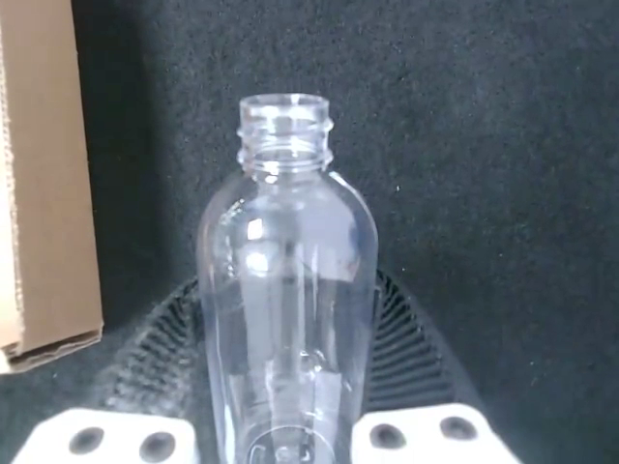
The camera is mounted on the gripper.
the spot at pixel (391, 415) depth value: 0.090 m
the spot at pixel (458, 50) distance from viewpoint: 0.172 m
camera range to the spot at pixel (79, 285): 0.157 m
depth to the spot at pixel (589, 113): 0.168 m
